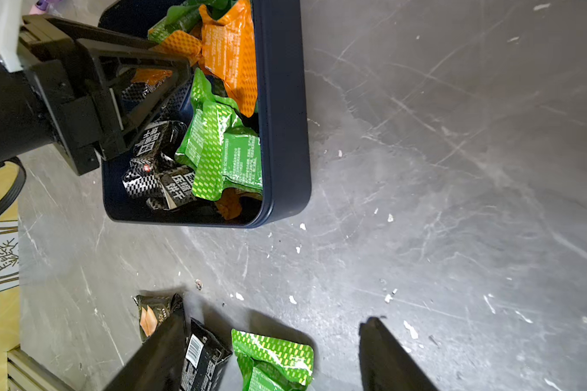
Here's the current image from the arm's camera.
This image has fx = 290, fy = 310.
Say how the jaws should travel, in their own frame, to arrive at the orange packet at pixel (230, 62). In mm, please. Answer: 26 to the left, 57 up and 153 forward
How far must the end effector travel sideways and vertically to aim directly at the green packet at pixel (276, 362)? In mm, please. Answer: 8 to the right and 139 down
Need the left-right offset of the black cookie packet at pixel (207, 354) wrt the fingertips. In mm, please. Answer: 51 to the left
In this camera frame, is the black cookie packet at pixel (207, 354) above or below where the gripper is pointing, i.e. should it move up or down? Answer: down
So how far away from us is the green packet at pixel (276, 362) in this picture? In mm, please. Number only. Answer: 225
